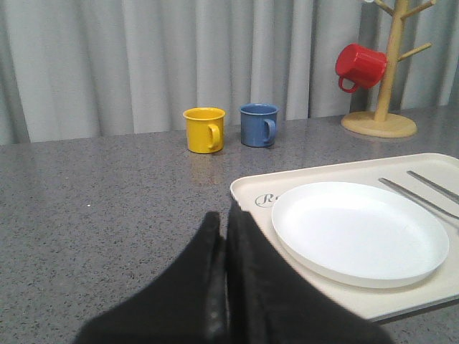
How wide is the yellow mug near (204, 121), for grasping purposes? Measure in m. Format: JSON
Answer: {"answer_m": 0.067}
what is distance of the tray near (255, 193) to the camera
Measure in m. Format: JSON
Answer: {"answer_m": 0.501}
